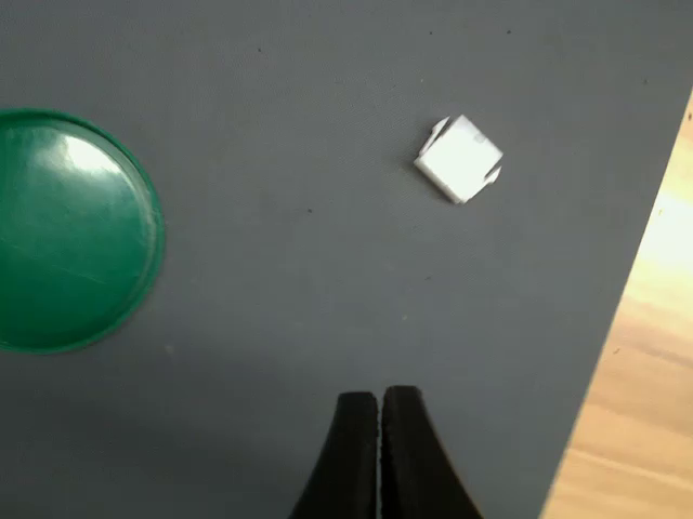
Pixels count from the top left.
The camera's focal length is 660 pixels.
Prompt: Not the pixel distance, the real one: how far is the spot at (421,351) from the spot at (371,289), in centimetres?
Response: 3.2

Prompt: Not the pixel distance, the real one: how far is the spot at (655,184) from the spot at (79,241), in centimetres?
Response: 22.2

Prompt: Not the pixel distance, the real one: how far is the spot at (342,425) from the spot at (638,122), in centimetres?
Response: 21.9

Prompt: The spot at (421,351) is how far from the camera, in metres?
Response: 0.256

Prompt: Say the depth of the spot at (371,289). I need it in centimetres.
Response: 25.1

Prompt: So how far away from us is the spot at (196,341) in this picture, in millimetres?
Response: 240

